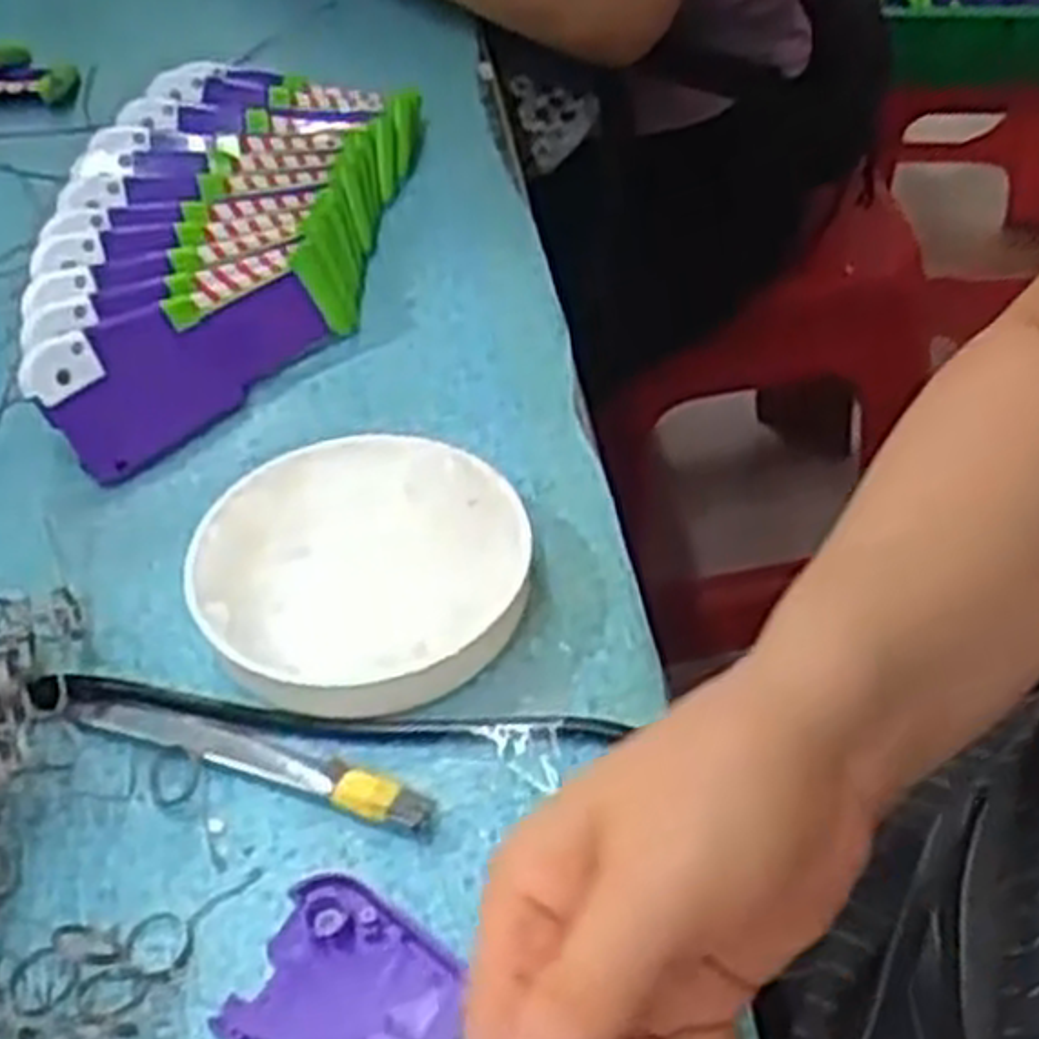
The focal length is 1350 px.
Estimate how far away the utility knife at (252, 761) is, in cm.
40.8
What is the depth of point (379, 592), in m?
0.431
